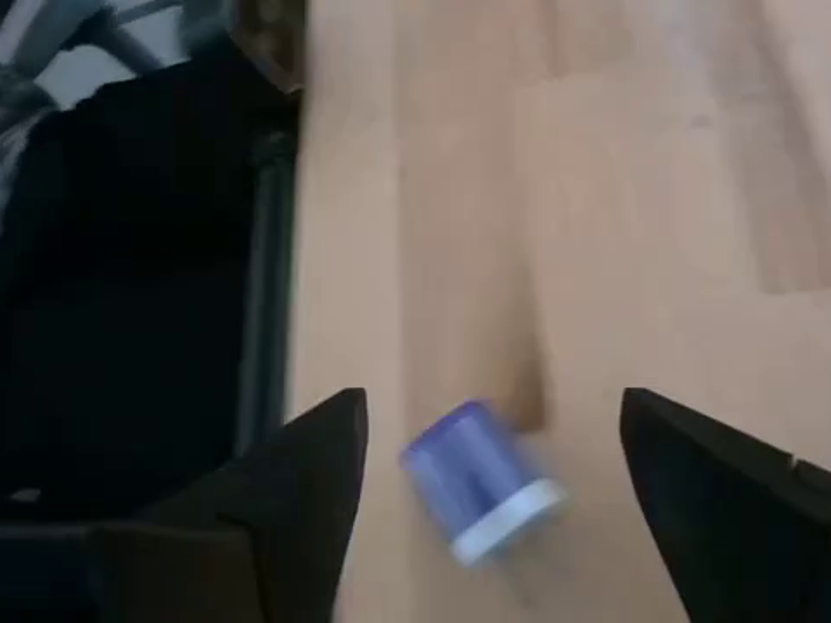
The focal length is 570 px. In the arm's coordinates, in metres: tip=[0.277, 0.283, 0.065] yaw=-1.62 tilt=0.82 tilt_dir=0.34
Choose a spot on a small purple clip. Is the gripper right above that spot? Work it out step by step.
Small purple clip: pixel (476, 480)
Where the gripper would land: (564, 456)
Gap right in the image ≈ -0.019 m
Gap up in the image ≈ -0.009 m
Image right, in the arm's axes = (cos(yaw), sin(yaw)) = (cos(-1.62), sin(-1.62)) = (-0.049, -0.999)
Image up, in the arm's axes = (-sin(yaw), cos(yaw)) = (0.999, -0.049)
Move = gap right * image right + gap up * image up = -0.019 * (-0.049, -0.999) + (-0.009) * (0.999, -0.049) = (-0.008, 0.019) m
Target = tip + move = (0.277, 0.283) + (-0.008, 0.019) = (0.269, 0.302) m
Distance to move = sqrt((-0.008)^2 + 0.019^2) = 0.021 m
Lined up (within 0.02 m)? 0.021 >= 0.02, so no
